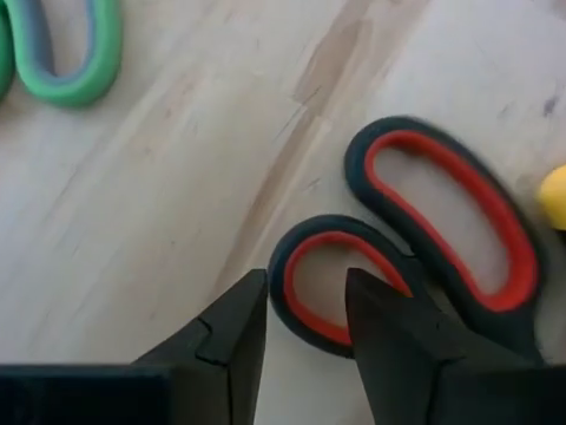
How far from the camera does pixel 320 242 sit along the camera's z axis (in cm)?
11.3

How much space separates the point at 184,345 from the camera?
63mm

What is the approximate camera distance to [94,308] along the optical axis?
119 millimetres

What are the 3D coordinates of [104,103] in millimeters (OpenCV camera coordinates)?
(-56, -34, 119)

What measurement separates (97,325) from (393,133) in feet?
0.356

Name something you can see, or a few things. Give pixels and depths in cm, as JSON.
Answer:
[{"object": "red-handled scissors", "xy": [412, 236], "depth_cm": 11.0}]

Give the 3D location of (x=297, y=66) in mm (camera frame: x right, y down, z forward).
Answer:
(4, -45, 119)

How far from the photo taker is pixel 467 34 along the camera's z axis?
0.119 meters

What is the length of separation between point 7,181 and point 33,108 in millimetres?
25

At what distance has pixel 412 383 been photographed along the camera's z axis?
0.068 meters

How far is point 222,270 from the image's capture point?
0.119 m

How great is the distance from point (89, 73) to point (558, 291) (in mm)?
158

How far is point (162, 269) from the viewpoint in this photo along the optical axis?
0.119 meters

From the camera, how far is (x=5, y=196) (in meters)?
0.119

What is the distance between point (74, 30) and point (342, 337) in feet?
0.413
